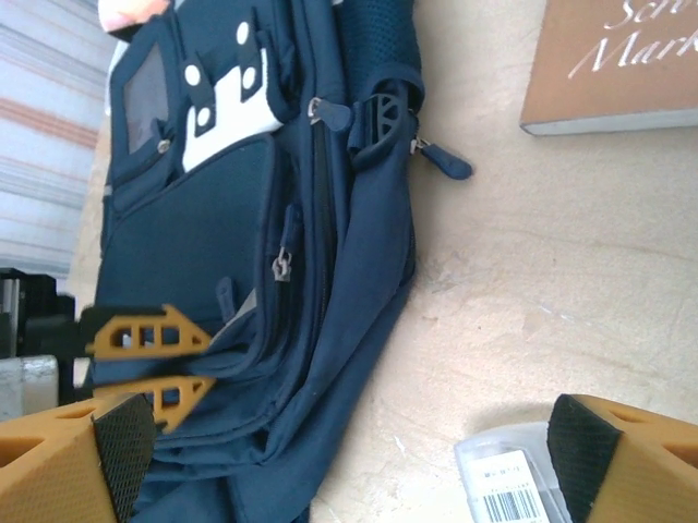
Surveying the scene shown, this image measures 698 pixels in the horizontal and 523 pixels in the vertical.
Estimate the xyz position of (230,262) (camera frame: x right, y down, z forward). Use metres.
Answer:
(-0.067, 0.002, 0.249)

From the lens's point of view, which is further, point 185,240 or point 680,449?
point 185,240

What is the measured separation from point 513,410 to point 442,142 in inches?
5.43

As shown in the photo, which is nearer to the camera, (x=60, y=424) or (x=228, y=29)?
(x=60, y=424)

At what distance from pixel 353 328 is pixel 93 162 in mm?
625

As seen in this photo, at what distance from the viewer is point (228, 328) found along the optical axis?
0.224 metres

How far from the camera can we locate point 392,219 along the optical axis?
0.202 meters

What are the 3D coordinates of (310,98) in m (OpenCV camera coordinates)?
(-0.020, -0.088, 0.235)

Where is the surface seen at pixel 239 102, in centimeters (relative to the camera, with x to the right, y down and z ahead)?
(-7.0, -10.2, 27.9)

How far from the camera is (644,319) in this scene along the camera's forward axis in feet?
0.513

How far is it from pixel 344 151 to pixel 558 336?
0.434 feet

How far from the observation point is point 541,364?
177mm

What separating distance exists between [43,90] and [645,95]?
31.17 inches

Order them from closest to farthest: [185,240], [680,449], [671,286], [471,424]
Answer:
[680,449] → [671,286] → [471,424] → [185,240]

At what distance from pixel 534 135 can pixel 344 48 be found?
4.33 inches

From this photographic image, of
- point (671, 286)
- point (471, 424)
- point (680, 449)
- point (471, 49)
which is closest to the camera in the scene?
point (680, 449)

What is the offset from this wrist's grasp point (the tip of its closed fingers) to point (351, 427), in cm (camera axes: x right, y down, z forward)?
(0.2, 5.9, 14.1)

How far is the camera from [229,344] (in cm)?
22.8

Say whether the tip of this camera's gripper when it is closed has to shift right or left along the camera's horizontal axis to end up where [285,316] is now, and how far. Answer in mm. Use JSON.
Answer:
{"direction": "left", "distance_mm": 32}

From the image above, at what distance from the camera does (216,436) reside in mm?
230

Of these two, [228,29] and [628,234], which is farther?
[228,29]

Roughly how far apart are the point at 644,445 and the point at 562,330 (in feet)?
0.373

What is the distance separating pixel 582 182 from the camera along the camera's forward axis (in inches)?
7.06

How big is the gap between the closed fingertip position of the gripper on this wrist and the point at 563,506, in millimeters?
104

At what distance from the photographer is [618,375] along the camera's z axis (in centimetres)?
15.8

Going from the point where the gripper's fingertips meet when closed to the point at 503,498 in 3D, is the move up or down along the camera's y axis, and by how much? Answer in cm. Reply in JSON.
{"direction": "down", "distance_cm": 5.5}

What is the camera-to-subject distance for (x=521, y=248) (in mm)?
191
